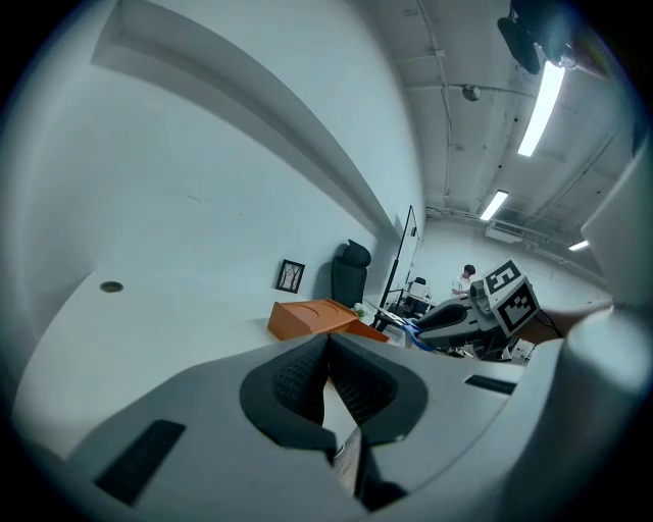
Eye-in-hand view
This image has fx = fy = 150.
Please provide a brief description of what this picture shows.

The picture shows a fisheye view of a gripper above a white table with an orange-brown box on it, with a framed picture, a black chair, a second device bearing square markers and a person in the room beyond.

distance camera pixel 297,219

Estimated at 783 millimeters.

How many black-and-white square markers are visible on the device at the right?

There are two black-and-white square markers visible on the device.

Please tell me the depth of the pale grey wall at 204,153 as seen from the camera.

Estimated at 364 millimeters.

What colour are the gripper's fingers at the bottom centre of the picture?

Black.

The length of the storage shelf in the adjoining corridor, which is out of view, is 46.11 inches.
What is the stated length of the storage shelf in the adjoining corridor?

The stated length of the storage shelf is 46.11 inches.

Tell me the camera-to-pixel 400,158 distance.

That's 1402 millimeters.

